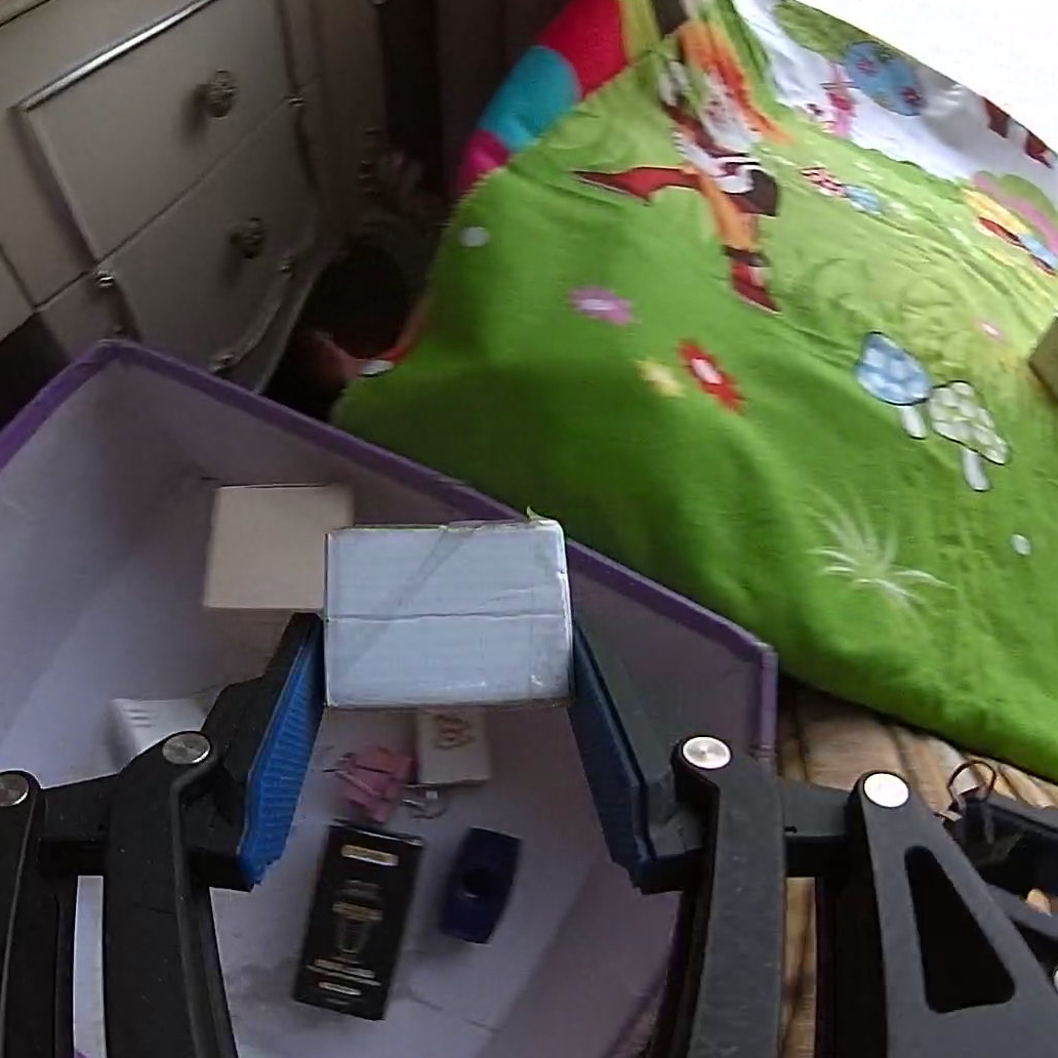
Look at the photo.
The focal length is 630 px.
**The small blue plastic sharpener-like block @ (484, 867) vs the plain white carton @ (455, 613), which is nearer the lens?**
the plain white carton

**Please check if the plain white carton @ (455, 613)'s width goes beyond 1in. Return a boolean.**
true

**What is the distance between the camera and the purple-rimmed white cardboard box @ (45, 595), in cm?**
approx. 27.3cm

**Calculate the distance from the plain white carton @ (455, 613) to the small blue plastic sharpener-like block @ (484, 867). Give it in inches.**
approx. 6.9in

